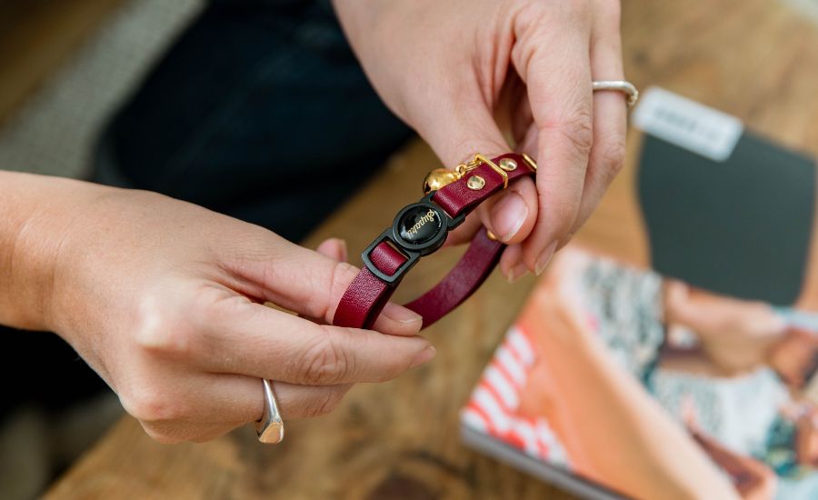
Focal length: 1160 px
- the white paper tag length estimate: 2 inches
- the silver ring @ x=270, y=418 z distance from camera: 14 inches
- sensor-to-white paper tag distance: 21 inches
